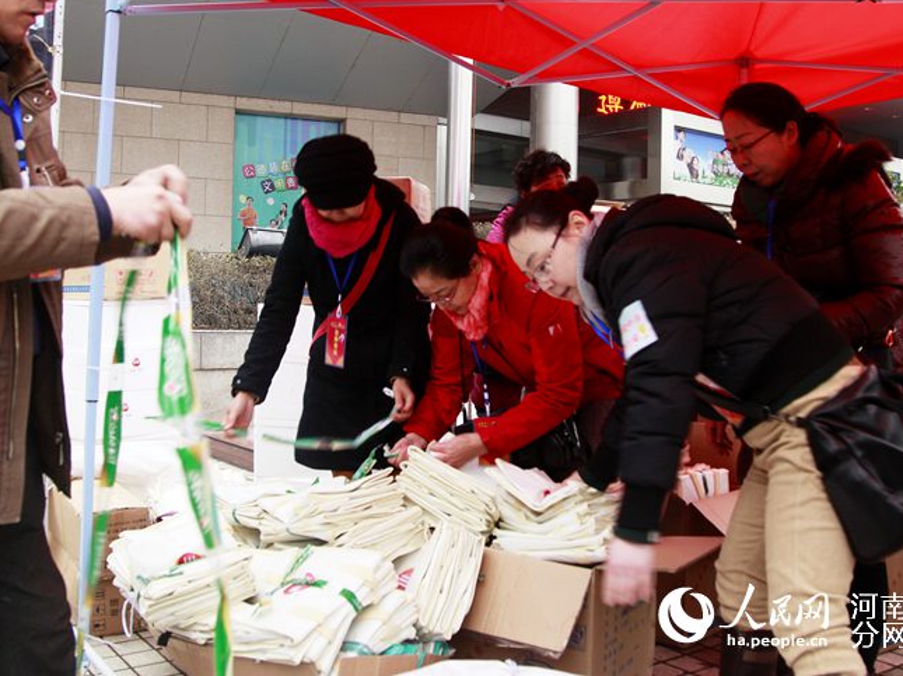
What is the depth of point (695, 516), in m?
3.21
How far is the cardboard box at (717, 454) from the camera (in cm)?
384.6
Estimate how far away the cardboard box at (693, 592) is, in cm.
309.4
